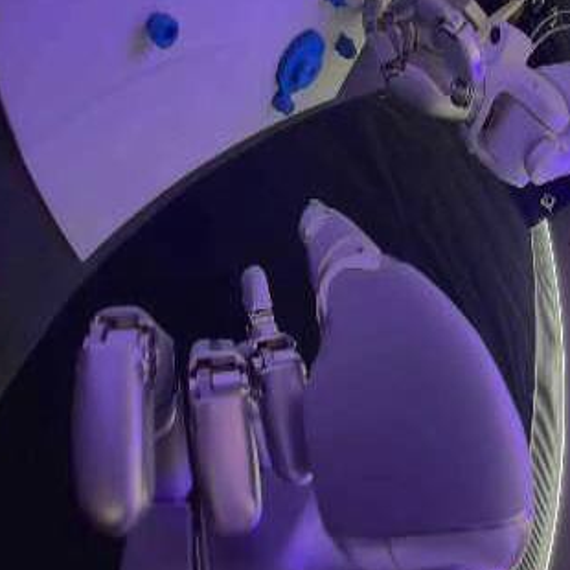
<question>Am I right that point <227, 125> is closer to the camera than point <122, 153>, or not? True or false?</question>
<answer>false</answer>
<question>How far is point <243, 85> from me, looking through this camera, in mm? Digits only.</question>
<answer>201</answer>
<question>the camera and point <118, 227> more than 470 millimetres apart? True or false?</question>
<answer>false</answer>
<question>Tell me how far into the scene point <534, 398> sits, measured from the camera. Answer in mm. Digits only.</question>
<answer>803</answer>
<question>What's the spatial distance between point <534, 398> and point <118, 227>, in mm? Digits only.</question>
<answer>1643</answer>
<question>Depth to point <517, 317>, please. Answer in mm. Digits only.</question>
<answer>941</answer>
